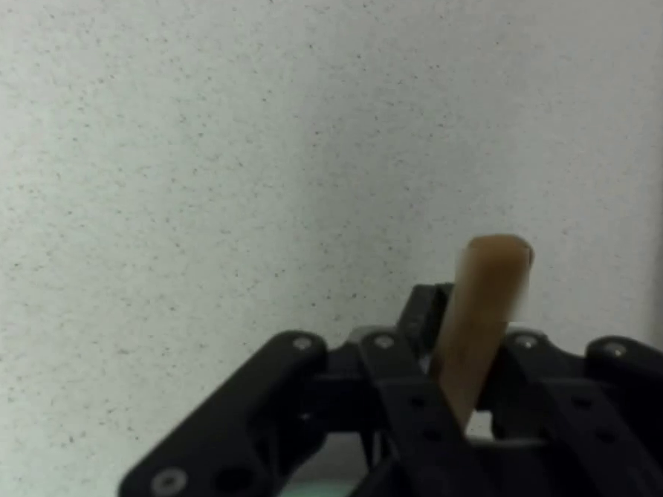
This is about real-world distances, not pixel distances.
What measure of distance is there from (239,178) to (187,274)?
0.063 metres

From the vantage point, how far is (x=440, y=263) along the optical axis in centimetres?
36.9

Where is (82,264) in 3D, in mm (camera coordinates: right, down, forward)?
(-130, 8, 285)

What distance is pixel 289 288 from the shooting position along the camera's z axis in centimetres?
32.7

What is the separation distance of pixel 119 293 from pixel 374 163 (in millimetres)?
175

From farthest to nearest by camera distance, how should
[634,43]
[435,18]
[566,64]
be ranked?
[634,43] > [566,64] > [435,18]

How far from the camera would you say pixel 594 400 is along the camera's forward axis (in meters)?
0.098

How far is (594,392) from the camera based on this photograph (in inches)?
3.96

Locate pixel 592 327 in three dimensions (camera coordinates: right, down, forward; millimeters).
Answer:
(198, 60, 415)

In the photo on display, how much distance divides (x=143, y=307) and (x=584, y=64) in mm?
381

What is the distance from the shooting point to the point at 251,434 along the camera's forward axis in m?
0.097

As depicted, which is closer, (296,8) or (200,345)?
(200,345)

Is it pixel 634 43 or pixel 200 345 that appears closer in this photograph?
pixel 200 345

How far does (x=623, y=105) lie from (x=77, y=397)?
0.452 meters

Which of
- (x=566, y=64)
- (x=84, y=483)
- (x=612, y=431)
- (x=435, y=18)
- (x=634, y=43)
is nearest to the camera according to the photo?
(x=612, y=431)

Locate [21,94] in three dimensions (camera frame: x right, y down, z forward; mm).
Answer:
(-159, -79, 279)

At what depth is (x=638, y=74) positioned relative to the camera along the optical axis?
0.460 metres

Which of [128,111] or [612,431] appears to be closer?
[612,431]

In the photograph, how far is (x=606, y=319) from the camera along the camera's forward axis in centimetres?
42.1

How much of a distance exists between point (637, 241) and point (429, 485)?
43.3 cm

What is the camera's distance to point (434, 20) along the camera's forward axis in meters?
0.383

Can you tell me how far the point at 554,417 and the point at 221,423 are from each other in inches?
2.32

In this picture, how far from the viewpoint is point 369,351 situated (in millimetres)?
125
